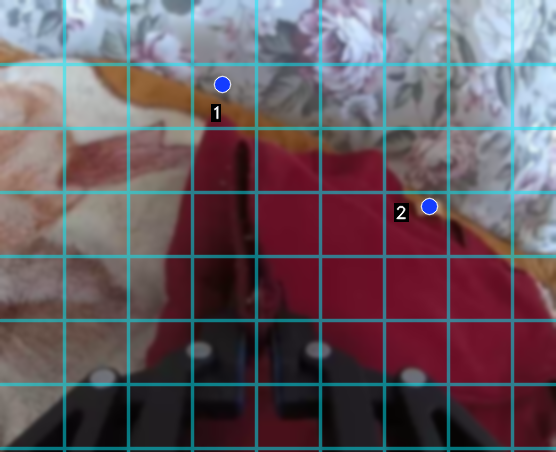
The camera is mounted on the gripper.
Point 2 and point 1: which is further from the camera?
point 2
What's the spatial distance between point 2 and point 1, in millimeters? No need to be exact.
217
